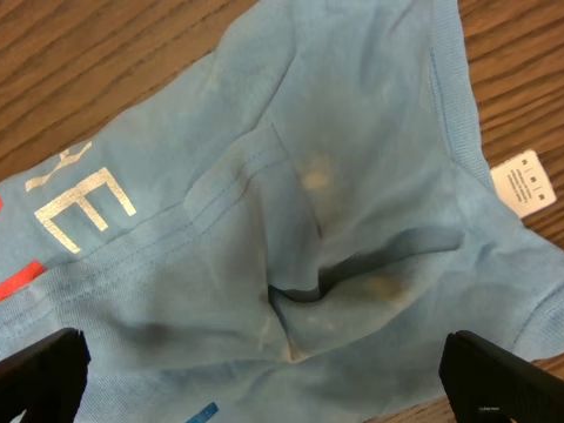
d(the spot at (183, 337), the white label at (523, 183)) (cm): 16.4
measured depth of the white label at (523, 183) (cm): 17.5
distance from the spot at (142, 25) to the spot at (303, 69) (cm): 7.6
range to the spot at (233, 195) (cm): 15.1
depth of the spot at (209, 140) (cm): 14.6
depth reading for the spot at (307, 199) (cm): 16.0
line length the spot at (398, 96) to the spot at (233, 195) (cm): 7.7
